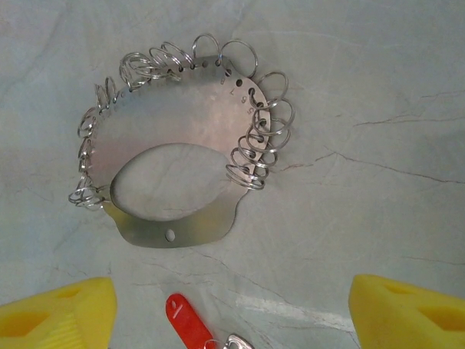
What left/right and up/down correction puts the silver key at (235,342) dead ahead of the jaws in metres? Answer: 0.004m to the right and 0.094m down
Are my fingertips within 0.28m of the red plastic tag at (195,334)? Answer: yep
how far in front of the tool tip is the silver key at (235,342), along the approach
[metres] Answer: 0.049m
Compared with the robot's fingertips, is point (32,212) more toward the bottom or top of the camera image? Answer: top
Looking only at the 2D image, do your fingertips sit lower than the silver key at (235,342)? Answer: nope
